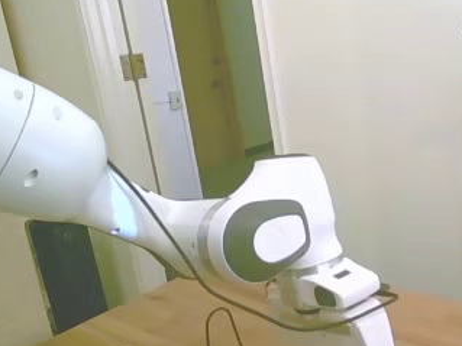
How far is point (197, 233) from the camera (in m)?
0.614
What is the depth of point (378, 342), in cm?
63.2
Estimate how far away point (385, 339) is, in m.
0.639
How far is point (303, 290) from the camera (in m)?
0.657
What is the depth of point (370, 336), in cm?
62.5
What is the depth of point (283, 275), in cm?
67.2
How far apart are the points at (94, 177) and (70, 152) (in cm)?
3.7
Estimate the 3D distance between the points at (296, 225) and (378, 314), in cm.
13.9
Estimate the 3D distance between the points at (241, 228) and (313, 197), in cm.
10.8
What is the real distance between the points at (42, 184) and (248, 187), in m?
0.225
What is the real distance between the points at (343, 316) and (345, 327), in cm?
2.8
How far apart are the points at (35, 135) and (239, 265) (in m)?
0.232
